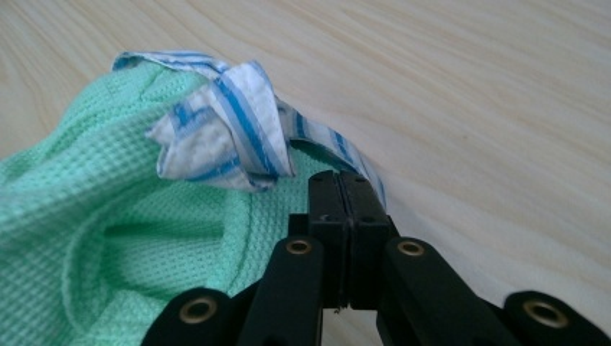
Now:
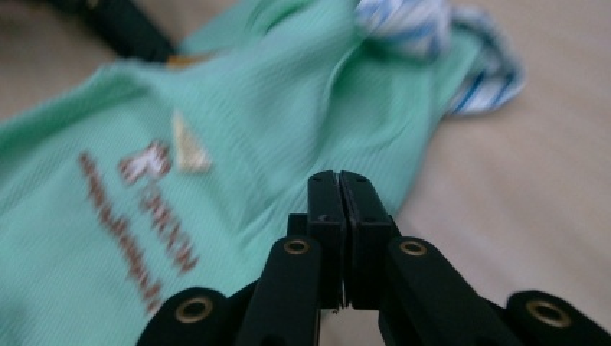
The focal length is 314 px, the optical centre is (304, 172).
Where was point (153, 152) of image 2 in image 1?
out of view
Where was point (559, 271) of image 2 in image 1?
out of view
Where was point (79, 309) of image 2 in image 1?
out of view
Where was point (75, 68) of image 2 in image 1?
out of view
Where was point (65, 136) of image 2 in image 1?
out of view
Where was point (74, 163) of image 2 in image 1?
out of view
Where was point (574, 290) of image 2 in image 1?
out of view
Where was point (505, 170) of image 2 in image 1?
hidden
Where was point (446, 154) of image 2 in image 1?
hidden
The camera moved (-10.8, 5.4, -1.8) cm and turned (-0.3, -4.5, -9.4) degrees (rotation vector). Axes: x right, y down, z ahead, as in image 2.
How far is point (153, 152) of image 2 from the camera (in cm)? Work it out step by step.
Same point in image 1: out of view, so can't triangulate
Depth by eye ~ 13.9 cm
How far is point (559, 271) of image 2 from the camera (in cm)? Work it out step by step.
Same point in image 1: out of view, so can't triangulate
Depth by eye ~ 11.7 cm
